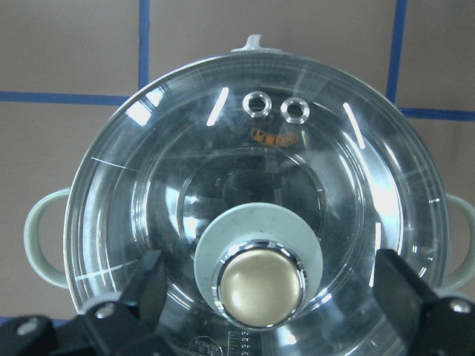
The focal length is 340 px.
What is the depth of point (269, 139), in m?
0.21
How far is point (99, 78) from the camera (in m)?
0.33
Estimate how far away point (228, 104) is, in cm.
20.1
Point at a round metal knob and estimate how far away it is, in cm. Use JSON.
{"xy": [259, 285], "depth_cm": 13.0}
